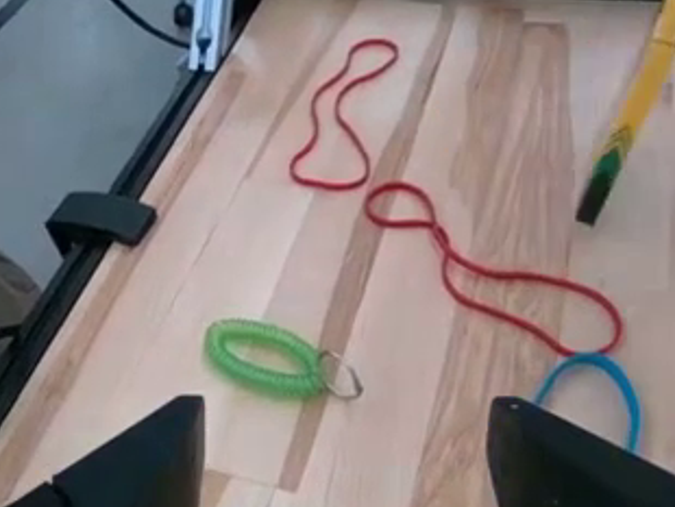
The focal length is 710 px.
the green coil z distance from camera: 30.7 cm
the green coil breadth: 3.0 cm
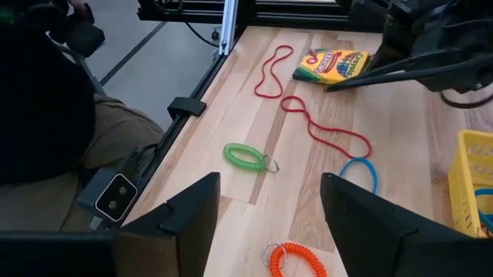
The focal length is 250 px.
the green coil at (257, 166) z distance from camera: 30.7 cm
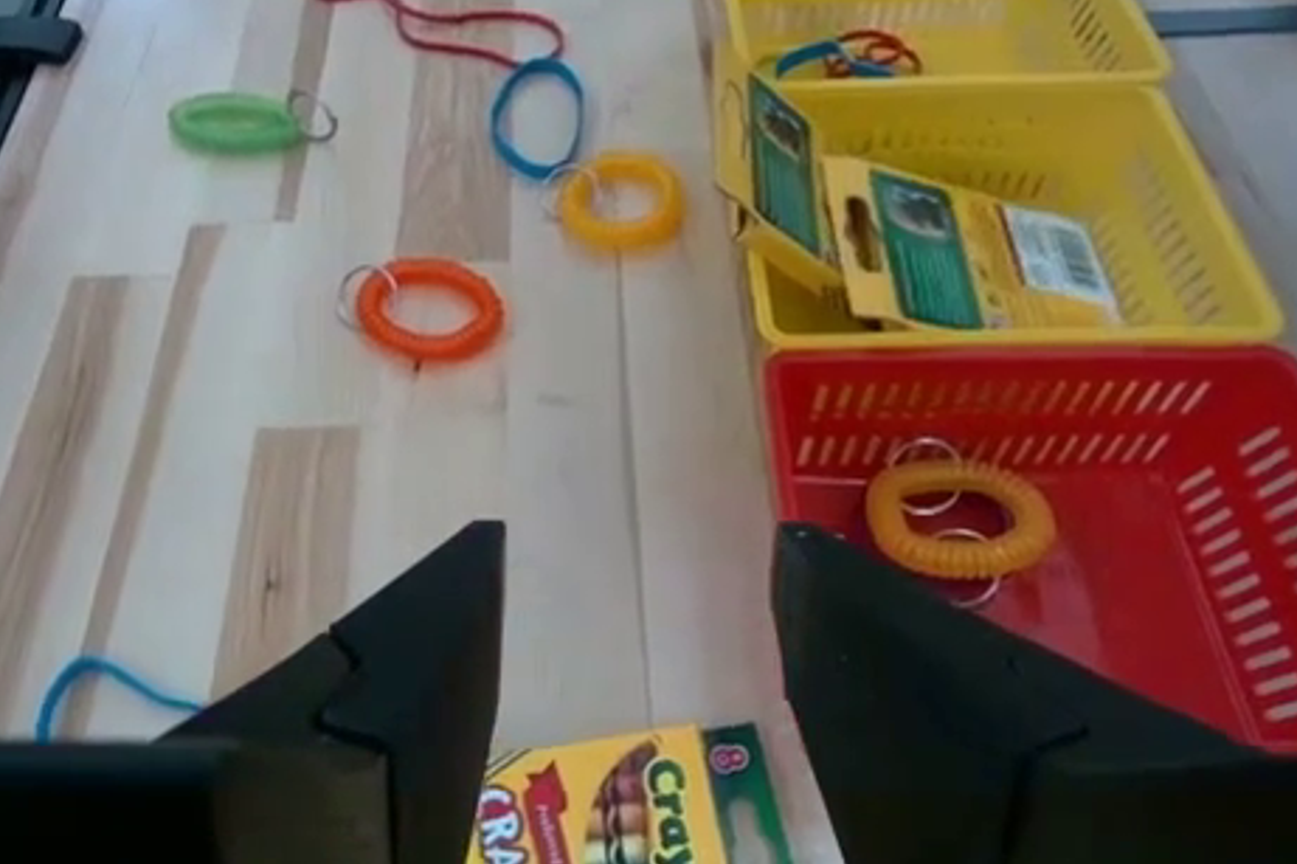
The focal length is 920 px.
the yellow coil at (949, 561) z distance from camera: 25.4 cm
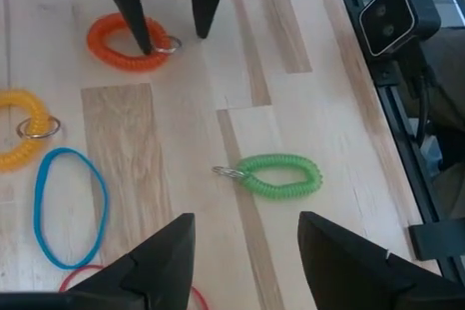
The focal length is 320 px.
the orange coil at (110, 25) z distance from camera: 23.0 cm
